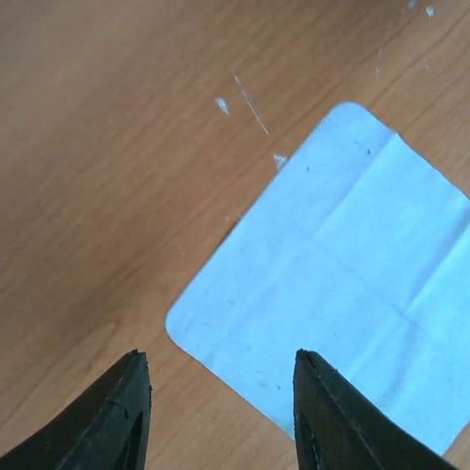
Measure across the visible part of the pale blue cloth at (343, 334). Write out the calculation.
Physical size ~ 13.4 cm
Edge pixels: (274, 421), (459, 191)
Size in pixels = sqrt((459 - 274)**2 + (421 - 191)**2) = 295 px
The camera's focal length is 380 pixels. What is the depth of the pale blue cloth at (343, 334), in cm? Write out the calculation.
Depth = focal length * physical size / size in pixels = 380 * 13.4 / 295 = 17.3 cm
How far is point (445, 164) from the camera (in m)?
0.175
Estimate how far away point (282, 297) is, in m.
0.170
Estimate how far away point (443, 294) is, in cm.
17.4
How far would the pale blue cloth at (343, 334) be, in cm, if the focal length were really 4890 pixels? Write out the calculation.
Depth = focal length * physical size / size in pixels = 4890 * 13.4 / 295 = 222.1 cm
